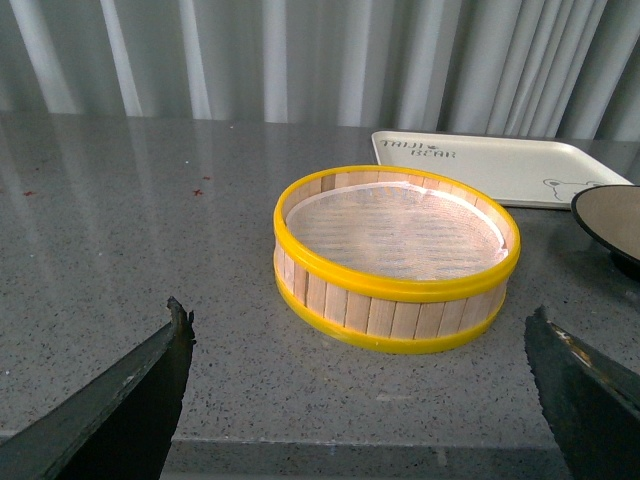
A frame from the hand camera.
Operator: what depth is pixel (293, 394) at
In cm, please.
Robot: 27.0 centimeters
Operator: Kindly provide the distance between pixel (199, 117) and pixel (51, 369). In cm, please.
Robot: 64.7 centimeters
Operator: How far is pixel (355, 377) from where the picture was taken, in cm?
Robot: 28.4 centimeters
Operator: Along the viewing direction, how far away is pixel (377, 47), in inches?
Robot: 28.4 inches
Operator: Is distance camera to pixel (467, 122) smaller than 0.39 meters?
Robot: no
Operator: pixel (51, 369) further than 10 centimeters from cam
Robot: yes
